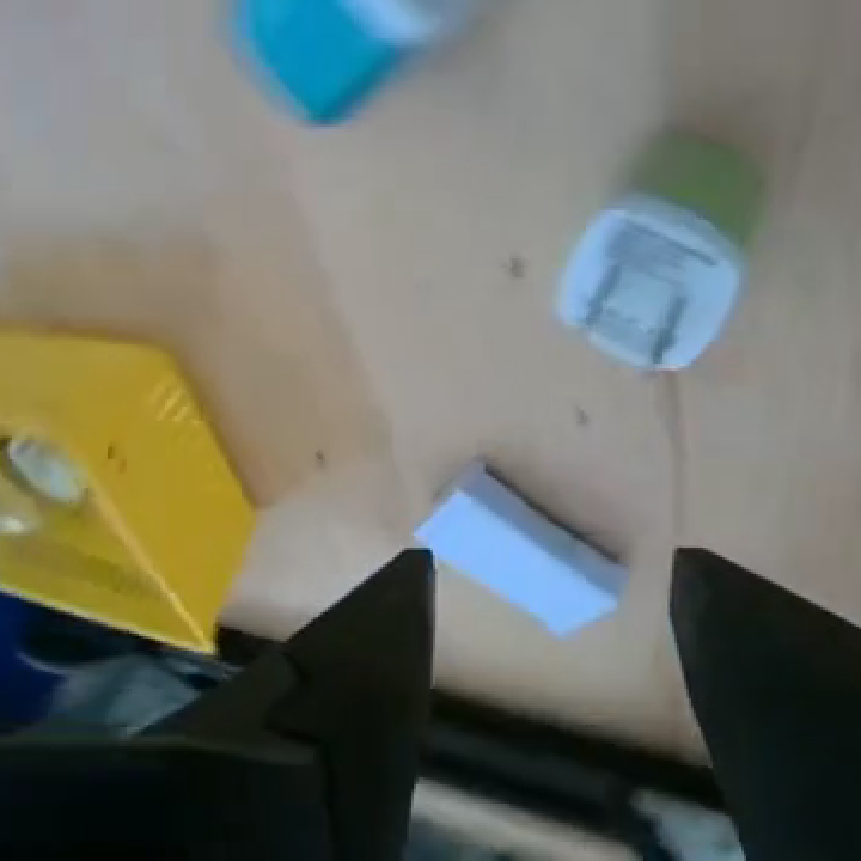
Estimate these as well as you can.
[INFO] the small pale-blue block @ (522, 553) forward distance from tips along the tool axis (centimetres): 13.2
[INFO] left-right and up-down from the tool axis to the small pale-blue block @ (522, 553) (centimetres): right 0.4 and down 6.7
